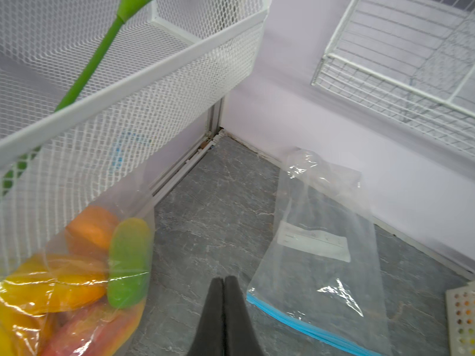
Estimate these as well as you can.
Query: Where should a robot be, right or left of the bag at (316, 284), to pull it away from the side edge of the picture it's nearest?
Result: Left
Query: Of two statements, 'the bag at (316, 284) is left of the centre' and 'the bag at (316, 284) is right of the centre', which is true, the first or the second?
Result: The second
